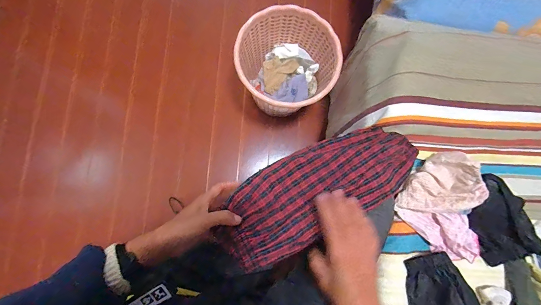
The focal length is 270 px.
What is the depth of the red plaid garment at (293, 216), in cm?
45.3
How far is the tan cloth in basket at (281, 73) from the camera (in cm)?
82.8
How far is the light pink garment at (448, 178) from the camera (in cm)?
47.4
